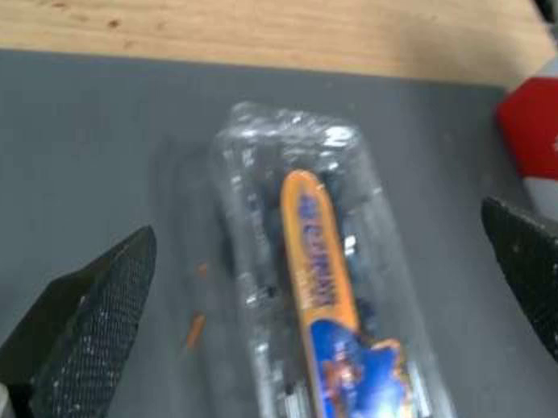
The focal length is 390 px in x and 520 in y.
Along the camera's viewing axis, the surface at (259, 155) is 23.5 cm out.
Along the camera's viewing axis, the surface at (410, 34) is 40.8 cm out.
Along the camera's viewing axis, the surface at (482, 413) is 26.4 cm out.
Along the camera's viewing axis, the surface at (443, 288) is 29.0 cm out.
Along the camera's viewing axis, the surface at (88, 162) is 20.3 cm out.
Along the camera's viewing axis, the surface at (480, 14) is 52.7 cm out.
